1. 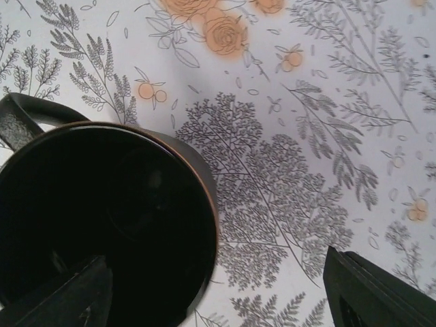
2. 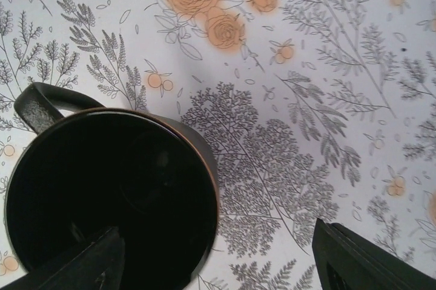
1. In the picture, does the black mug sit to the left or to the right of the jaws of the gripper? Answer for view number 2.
Left.
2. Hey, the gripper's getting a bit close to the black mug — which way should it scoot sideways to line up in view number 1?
Left.
